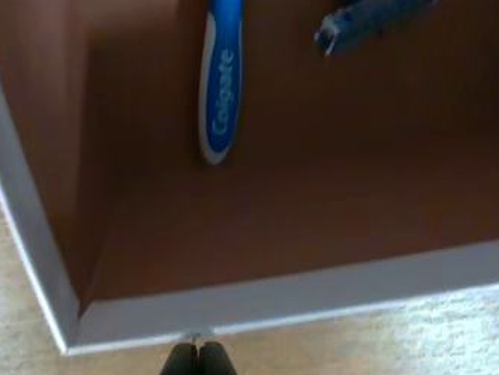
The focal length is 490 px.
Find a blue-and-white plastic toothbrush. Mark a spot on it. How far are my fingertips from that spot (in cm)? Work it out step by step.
Where the fingertips would meet: at (198, 368), depth ~ 9.5 cm
Blue-and-white plastic toothbrush: at (221, 81), depth ~ 15.7 cm
Forward = object depth - fingertip depth = 15.7 - 9.5 = 6.2 cm
Right of the fingertips ~ 0.7 cm
Down from the fingertips ~ -7.1 cm
Total distance = sqrt(forward**2 + right**2 + down**2) = sqrt(6.2**2 + 0.7**2 + (-7.1)**2) = 9.5 cm
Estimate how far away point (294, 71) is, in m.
0.162
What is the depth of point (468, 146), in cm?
14.9
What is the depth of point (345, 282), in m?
0.090
